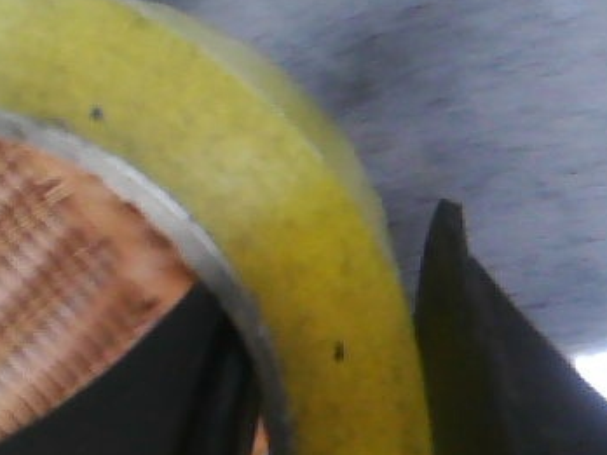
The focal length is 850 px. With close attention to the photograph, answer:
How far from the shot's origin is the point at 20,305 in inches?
10.41

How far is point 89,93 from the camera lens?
89mm

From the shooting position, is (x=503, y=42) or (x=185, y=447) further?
(x=503, y=42)

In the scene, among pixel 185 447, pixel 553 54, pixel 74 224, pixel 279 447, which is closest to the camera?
pixel 185 447

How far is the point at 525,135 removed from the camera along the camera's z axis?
242 millimetres

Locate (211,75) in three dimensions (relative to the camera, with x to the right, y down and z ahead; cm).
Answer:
(-1.0, -1.6, 8.9)

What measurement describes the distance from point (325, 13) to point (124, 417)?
0.195 m

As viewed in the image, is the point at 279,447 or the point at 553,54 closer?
the point at 279,447

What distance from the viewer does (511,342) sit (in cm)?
9.2

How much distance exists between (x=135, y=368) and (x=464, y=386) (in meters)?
0.035

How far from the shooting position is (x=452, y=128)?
0.809 ft

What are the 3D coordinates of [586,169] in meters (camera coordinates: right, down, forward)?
(0.080, -0.016, 0.238)

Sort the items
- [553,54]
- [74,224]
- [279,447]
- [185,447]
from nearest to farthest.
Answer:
1. [185,447]
2. [279,447]
3. [553,54]
4. [74,224]

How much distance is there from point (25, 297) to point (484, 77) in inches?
5.90

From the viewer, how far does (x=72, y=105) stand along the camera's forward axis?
89 mm

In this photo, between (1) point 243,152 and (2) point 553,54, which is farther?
(2) point 553,54

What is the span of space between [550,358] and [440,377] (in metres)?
0.021

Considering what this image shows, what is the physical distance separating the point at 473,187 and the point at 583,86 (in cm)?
4.3

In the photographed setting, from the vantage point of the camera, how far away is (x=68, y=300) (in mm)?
260

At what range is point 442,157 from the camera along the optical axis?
9.74 inches

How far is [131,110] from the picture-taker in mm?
90

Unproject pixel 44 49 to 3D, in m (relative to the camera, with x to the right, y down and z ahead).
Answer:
(-0.026, -0.018, 0.088)
